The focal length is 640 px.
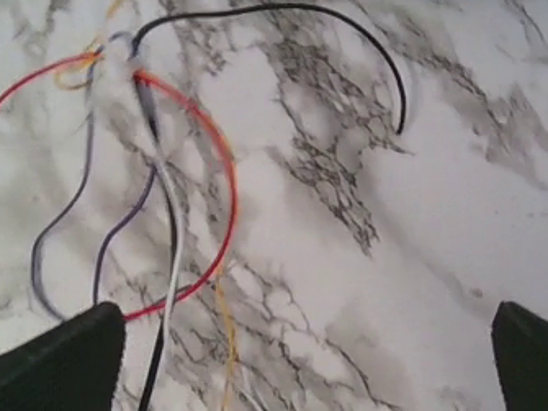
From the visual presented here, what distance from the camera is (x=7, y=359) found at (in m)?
0.11

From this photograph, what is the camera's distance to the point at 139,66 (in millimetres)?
341

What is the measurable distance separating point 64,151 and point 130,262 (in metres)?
0.07

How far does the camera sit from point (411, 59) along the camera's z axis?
34.3 centimetres

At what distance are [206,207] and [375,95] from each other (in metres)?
0.10

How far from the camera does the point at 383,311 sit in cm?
30.3

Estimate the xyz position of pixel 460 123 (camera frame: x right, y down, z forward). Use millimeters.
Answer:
(98, -43, 333)

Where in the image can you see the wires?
(177,192)

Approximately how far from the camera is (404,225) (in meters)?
0.32

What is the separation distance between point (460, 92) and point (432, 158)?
41mm

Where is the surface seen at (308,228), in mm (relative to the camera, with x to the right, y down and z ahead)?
(17, 11, 316)

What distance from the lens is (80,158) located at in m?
0.33

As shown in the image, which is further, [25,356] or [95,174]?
[95,174]

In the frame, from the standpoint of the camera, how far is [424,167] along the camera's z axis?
325 mm

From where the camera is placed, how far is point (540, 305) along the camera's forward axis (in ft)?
1.00

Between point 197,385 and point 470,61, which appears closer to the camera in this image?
point 197,385

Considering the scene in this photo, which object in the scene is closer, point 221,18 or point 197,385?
point 197,385

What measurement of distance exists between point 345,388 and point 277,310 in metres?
0.05
